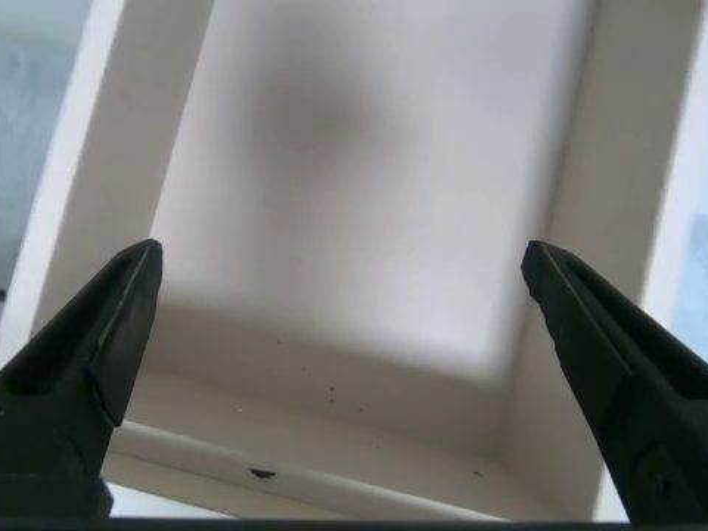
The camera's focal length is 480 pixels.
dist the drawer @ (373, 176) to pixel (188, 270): 0.178 m.
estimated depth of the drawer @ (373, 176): 0.423 m.
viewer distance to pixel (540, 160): 0.428 m.
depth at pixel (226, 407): 0.326 m.
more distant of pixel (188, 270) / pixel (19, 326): Pixel (188, 270).
